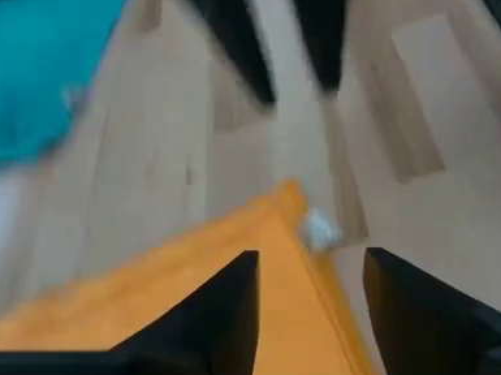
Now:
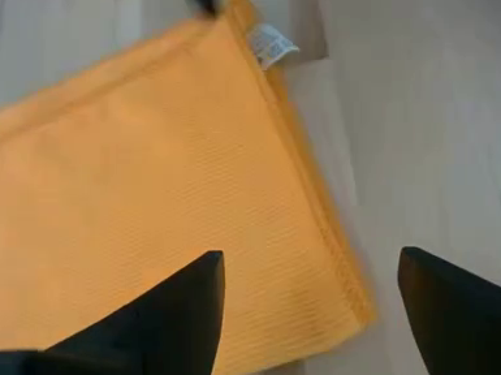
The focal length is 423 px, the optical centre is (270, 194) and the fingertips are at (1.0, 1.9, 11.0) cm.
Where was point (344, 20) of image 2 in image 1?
[381, 208]
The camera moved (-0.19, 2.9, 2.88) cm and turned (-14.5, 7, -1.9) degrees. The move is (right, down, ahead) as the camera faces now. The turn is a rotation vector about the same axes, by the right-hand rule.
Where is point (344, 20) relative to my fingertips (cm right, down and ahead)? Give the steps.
Match in image 1: (381, 208)
Lens distortion: small
Without the rotation = (381, 208) rotated by (14.5, -7, 1.9) degrees = (330, 103)
Parallax in y = 103 - 20 = 83 px
Pixels from centre = 103 - 194 = -91 px
Depth = (focal length * move down - pixels from centre * move ahead) / parallax = (423 * 2.9 - (-91) * 2.88) / 83 = (1226.7 - (-262.08)) / 83 = 1488.78 / 83 = 17.9 cm
Right of the camera = (x - centre x) * depth / focal length = (344 - 270) * 17.9 / 423 = 3.1 cm
Down from the camera = (y - centre y) * depth / focal length = (20 - 194) * 17.9 / 423 = -7.4 cm
From the fingertips = (right, down, depth) - fingertips = (3.1, -7.4, 17.9) - (1.0, 1.9, 11.0) = (2.1, -9.3, 6.9) cm
Between the fingers? no
